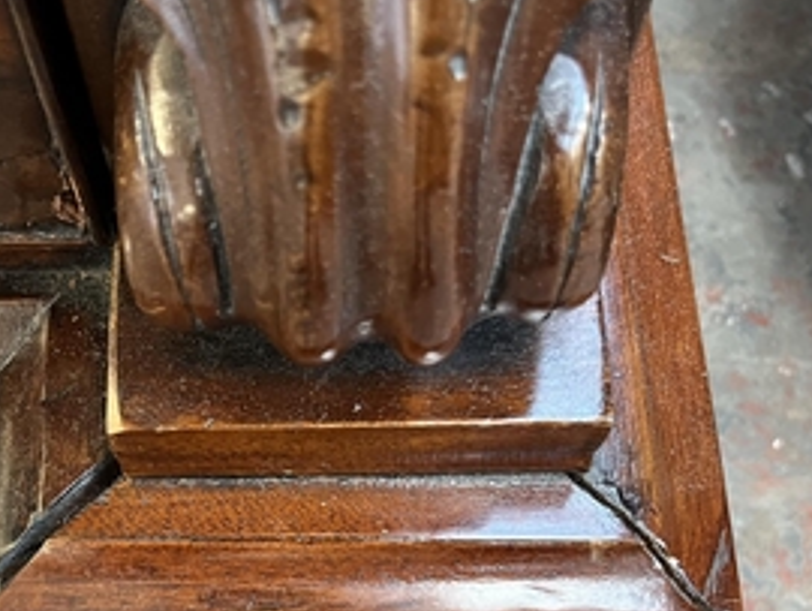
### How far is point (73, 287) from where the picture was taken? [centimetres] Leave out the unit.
48.0

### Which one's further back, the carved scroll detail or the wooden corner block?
wooden corner block

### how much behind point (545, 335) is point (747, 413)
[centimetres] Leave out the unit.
25.1

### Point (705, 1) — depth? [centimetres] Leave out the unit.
74.2

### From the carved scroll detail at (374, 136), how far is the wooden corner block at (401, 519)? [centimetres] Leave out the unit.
10.8

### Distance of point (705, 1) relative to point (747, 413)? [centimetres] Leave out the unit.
15.1

